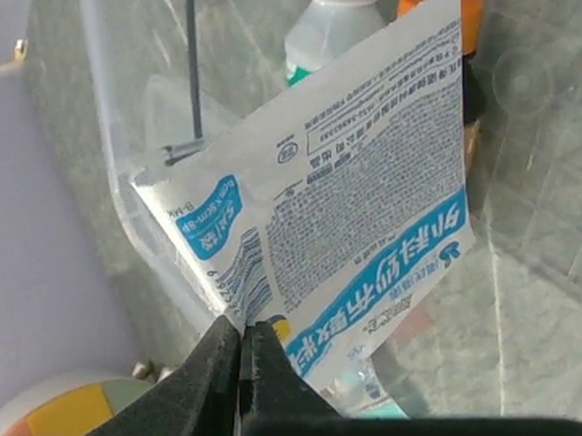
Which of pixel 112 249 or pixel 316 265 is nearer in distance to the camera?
pixel 316 265

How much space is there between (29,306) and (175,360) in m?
0.25

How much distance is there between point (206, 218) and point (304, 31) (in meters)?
0.16

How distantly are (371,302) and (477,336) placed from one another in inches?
5.47

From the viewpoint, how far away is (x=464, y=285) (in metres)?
0.30

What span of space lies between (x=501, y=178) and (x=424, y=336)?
11.1cm

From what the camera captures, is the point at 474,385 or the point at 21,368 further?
the point at 21,368

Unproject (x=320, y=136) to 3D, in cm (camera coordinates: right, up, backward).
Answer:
(0.6, 1.7, -13.5)

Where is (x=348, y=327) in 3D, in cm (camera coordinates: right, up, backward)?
(1.6, -3.1, -18.0)

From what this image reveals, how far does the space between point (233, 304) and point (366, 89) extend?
0.176 feet

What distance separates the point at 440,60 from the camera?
0.475 ft

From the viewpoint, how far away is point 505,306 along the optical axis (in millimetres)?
281

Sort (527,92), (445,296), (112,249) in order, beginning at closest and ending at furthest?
(527,92), (445,296), (112,249)

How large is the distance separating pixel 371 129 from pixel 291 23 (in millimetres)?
212

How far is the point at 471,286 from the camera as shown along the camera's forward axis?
294 millimetres

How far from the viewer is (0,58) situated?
0.87m

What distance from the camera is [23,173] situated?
34.69 inches

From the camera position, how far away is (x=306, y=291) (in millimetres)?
157

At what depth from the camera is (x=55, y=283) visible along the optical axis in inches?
34.24

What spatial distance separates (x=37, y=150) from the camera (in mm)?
895

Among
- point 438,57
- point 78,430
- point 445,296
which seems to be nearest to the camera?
point 438,57

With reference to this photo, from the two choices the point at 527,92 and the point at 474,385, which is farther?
the point at 474,385

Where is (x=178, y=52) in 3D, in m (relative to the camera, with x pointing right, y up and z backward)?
(-0.080, 0.118, -0.457)
